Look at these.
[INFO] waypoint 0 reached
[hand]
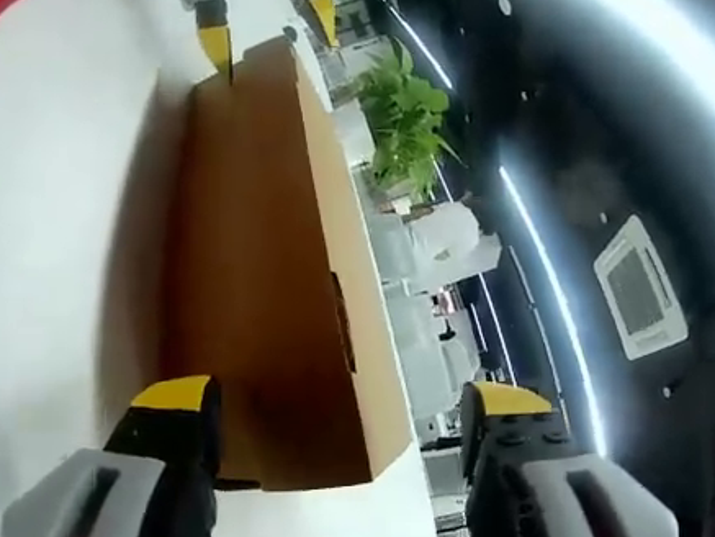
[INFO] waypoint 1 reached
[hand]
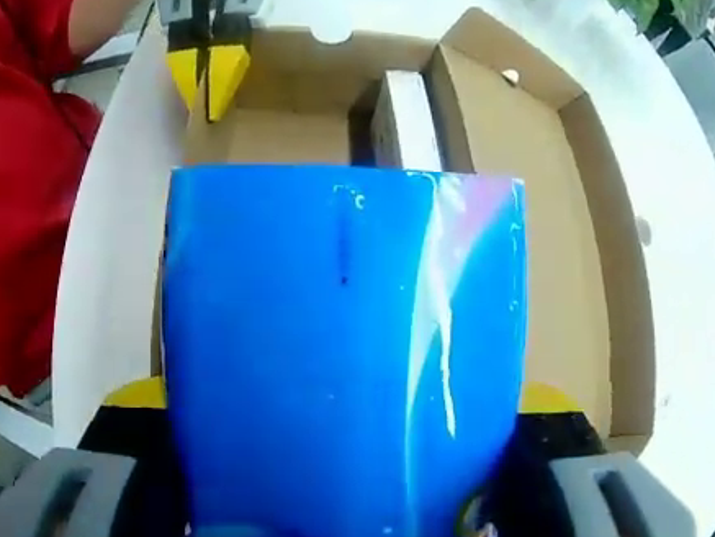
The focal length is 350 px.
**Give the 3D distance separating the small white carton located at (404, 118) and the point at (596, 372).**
Best guess: 8.9 inches.

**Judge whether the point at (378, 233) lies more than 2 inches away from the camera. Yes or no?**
Yes

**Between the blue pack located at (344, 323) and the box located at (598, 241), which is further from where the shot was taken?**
The box, it's more distant.

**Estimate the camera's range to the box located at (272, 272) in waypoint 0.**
Around 5.8 inches.

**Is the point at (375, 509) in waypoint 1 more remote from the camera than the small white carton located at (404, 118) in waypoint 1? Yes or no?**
No

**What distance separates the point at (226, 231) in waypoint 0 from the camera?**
Around 6.5 inches.

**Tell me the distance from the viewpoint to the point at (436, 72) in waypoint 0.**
Roughly 166.0 inches.

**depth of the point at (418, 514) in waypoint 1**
I'd say 2.6 inches.

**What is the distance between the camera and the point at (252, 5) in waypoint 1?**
Somewhere near 6.0 inches.

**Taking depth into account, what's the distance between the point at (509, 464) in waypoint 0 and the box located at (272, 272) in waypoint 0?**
They're about 4.6 inches apart.

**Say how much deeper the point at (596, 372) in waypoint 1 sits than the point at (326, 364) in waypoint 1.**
5.1 inches behind.

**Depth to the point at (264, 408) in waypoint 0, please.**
Estimated at 4.9 inches.

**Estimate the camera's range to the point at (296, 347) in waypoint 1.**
2.8 inches.

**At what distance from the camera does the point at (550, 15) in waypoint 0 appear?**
Approximately 72.0 inches.

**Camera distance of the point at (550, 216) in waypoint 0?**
Somewhere near 125.8 inches.

